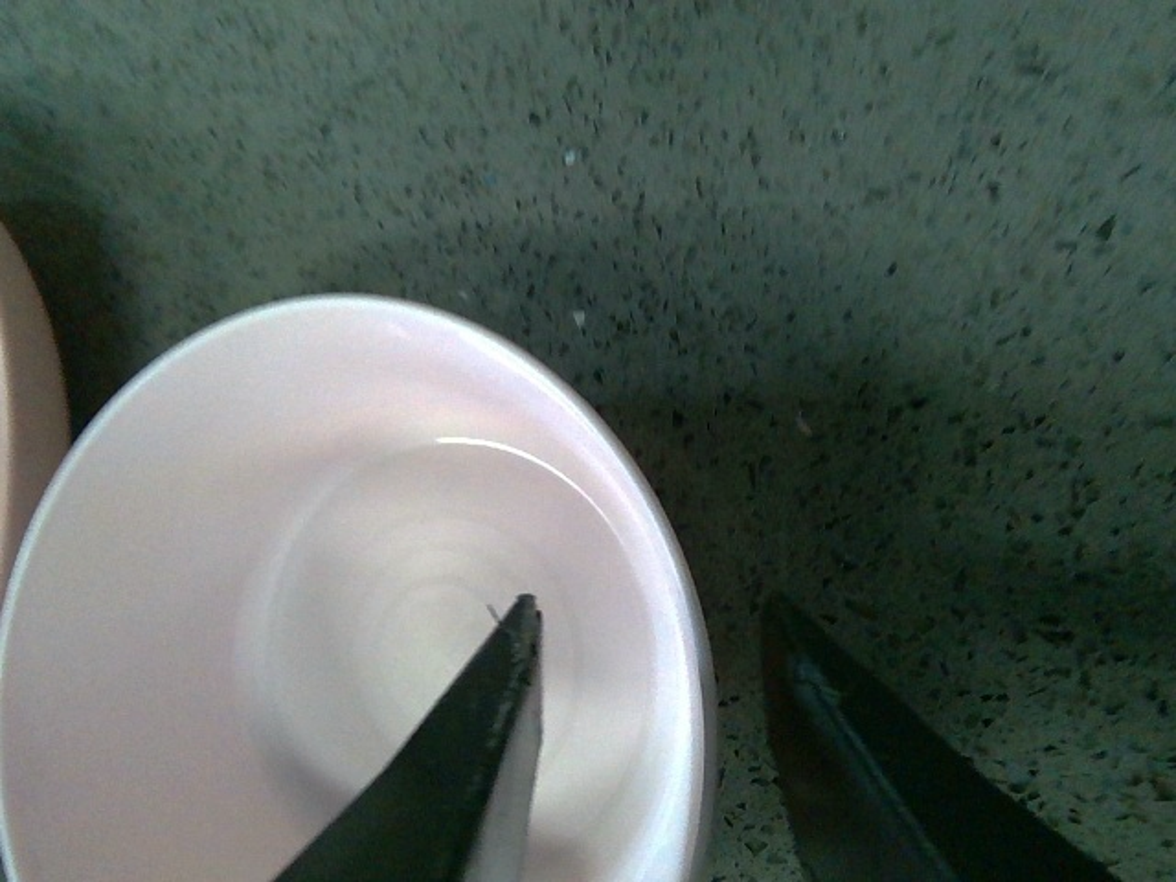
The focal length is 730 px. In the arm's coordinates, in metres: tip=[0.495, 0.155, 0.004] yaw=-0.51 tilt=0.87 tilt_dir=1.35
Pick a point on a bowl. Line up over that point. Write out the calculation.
Bowl: pixel (283, 537)
Where the gripper would land: (686, 626)
Error right in the image ≈ -0.077 m
Error up in the image ≈ 0.017 m
Image right, in the arm's axes = (cos(yaw), sin(yaw)) = (cos(-0.51), sin(-0.51)) = (0.873, -0.488)
Image up, in the arm's axes = (-sin(yaw), cos(yaw)) = (0.488, 0.873)
Move = error right × image right + error up × image up = -0.077 × (0.873, -0.488) + 0.017 × (0.488, 0.873) = (-0.059, 0.052) m
Goal = tip + move = (0.495, 0.155) + (-0.059, 0.052) = (0.436, 0.207) m
Length of the move = √((-0.059)² + 0.052²) = 0.079 m
Already lined up (within 0.02 m)? 0.079 ≥ 0.02, so no
